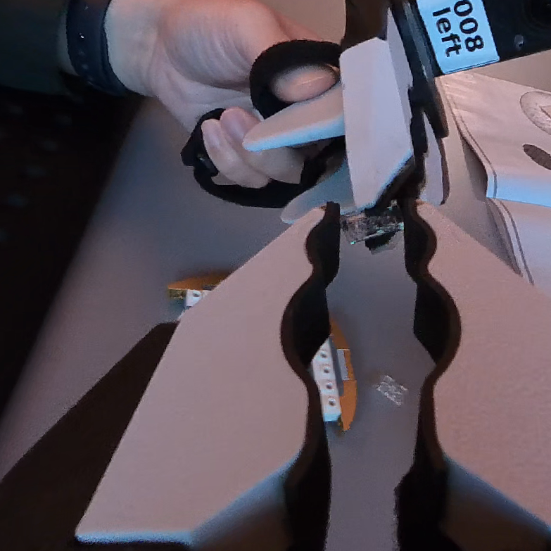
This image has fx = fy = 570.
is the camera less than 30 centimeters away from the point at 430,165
yes
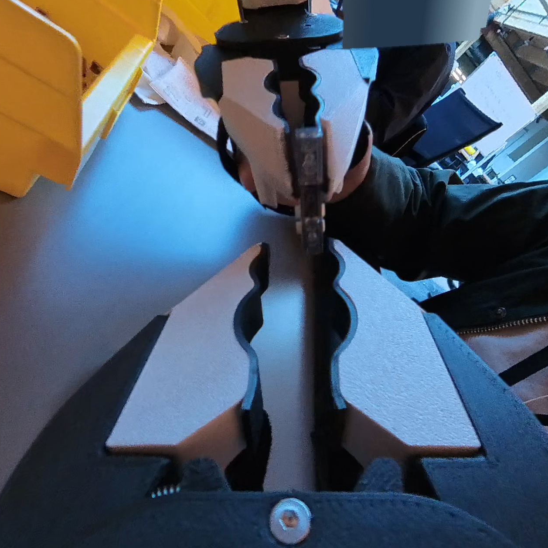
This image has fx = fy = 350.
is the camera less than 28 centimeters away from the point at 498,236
no
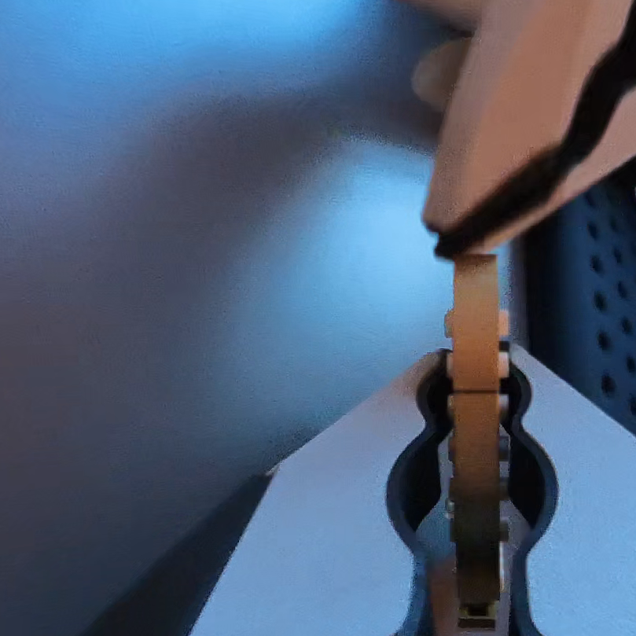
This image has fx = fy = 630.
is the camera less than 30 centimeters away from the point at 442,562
yes
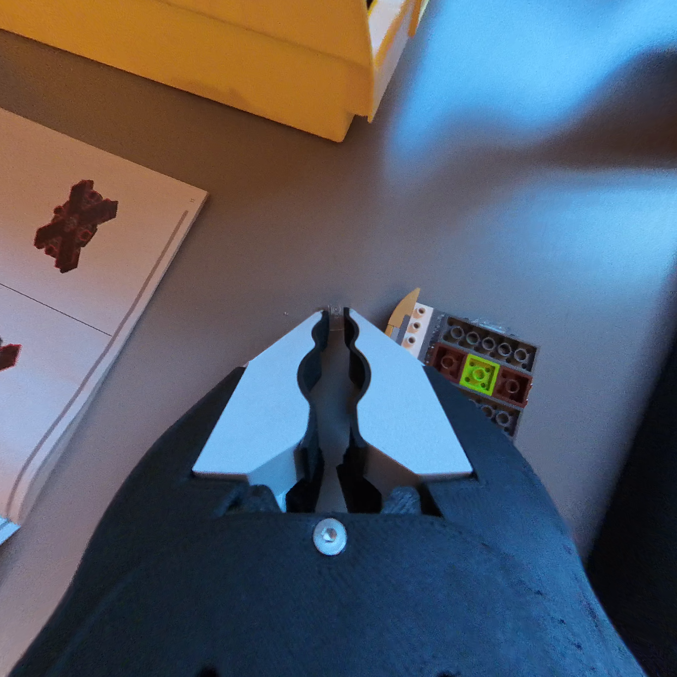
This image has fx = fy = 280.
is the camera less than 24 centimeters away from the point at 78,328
yes
